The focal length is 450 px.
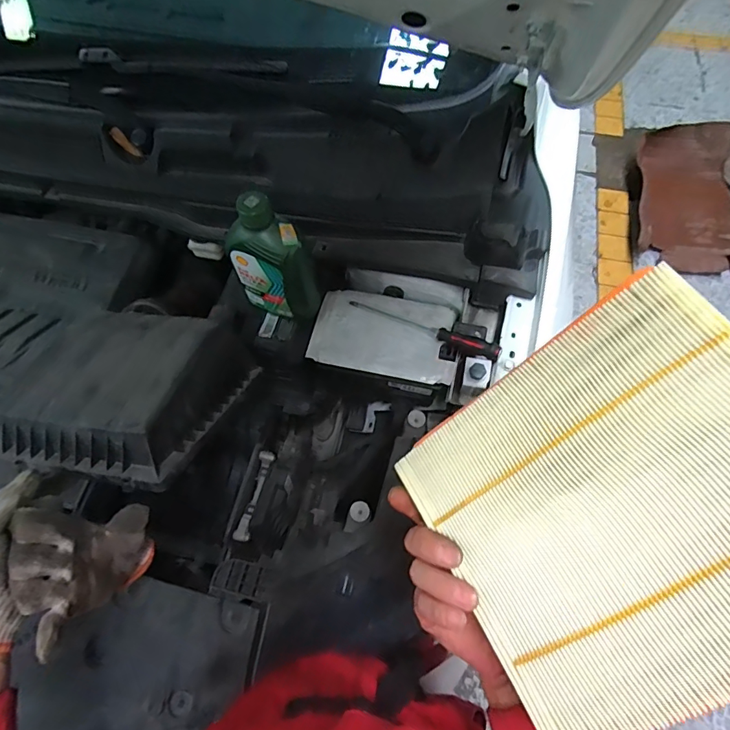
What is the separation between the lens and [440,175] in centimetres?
71.3

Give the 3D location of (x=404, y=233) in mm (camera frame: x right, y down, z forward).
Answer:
(64, -210, 727)

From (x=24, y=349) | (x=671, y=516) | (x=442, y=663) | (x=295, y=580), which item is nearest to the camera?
(x=671, y=516)

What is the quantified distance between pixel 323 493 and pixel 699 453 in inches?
26.52

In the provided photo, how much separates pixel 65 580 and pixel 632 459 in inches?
18.98

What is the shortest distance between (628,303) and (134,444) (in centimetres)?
47.5

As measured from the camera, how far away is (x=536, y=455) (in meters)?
0.301

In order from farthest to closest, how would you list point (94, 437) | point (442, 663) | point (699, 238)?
point (699, 238)
point (442, 663)
point (94, 437)

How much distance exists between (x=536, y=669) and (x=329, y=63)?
803 mm

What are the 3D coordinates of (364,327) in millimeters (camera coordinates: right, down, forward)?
(-2, -60, 714)

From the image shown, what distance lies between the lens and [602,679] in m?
0.267

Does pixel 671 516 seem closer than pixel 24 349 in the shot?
Yes

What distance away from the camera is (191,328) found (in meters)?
0.584

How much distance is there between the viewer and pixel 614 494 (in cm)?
27.7

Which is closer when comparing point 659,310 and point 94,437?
point 659,310

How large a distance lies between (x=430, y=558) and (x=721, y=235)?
102.42 inches

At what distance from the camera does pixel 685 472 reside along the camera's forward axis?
10.28 inches

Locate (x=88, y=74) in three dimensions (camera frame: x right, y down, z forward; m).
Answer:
(-0.435, -0.458, 0.717)

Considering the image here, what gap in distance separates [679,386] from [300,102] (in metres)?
0.725

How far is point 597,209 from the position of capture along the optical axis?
7.368ft

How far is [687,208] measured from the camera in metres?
2.186

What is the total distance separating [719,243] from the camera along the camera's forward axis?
2169mm

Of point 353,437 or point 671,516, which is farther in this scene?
point 353,437
